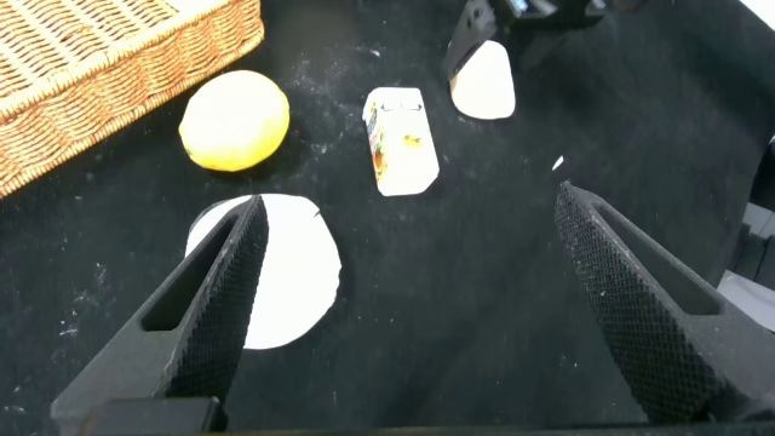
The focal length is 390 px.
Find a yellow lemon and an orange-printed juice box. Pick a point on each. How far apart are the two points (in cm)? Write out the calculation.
Yellow lemon: pixel (234, 119), depth ~ 26.6 cm
Orange-printed juice box: pixel (400, 138), depth ~ 30.5 cm
Gap in the image plane ~ 11.5 cm
Depth gap = 30.5 - 26.6 = 3.9 cm
Straight-line distance = sqrt(gap in the image plane**2 + depth gap**2) = sqrt(11.5**2 + 3.9**2) = 12.1 cm
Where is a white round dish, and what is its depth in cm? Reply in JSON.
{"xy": [297, 273], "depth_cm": 26.4}
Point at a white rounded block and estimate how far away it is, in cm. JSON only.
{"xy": [482, 84], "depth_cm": 38.2}
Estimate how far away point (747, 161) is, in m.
0.459
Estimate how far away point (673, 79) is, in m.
0.478
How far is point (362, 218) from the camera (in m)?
0.317
